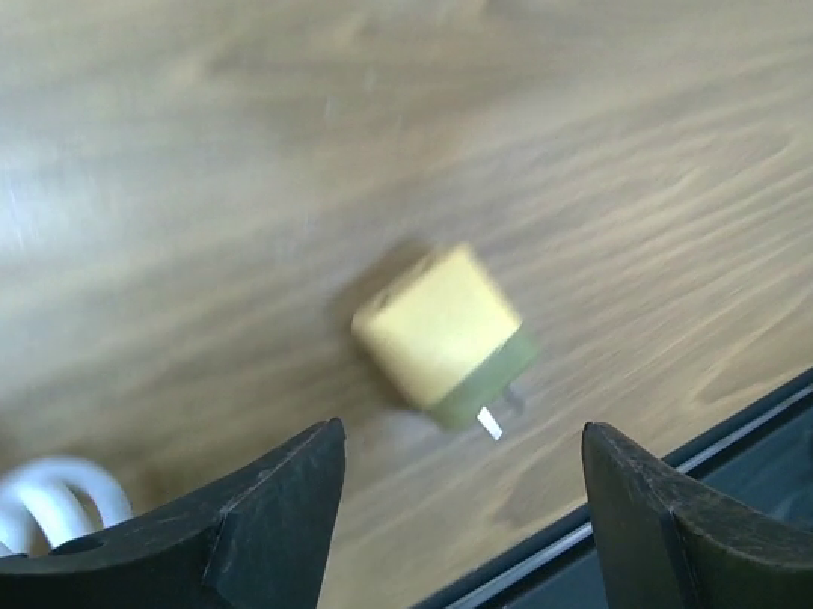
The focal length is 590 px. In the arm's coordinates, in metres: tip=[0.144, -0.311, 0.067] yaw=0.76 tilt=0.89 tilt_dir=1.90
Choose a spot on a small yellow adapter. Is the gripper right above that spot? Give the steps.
Small yellow adapter: pixel (441, 330)
Going straight down, the gripper lands at: (414, 412)
Error right in the image: about 0.006 m
Error up in the image: about 0.026 m
Image right, in the arm's axes = (cos(yaw), sin(yaw)) = (cos(0.76), sin(0.76)) = (0.725, 0.689)
Image up, in the arm's axes = (-sin(yaw), cos(yaw)) = (-0.689, 0.725)
Move = error right * image right + error up * image up = 0.006 * (0.725, 0.689) + 0.026 * (-0.689, 0.725) = (-0.014, 0.023) m
Target = tip + move = (0.144, -0.311) + (-0.014, 0.023) = (0.130, -0.288) m
Distance to move = sqrt((-0.014)^2 + 0.023^2) = 0.027 m
Lined up (within 0.02 m)? 0.027 >= 0.02, so no
